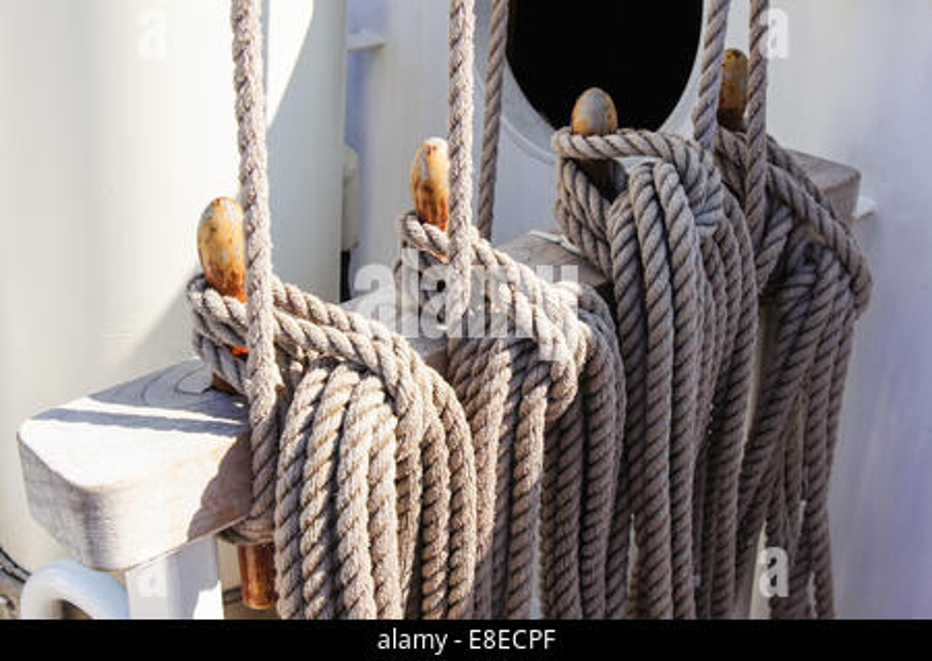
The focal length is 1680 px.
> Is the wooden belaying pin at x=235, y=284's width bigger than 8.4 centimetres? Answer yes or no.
no
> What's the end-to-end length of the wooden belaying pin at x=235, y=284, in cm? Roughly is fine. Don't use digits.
forty centimetres
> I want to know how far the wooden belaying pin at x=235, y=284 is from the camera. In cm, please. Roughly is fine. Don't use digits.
one hundred sixty-six centimetres
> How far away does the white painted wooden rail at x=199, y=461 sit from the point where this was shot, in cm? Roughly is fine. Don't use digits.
one hundred sixty centimetres
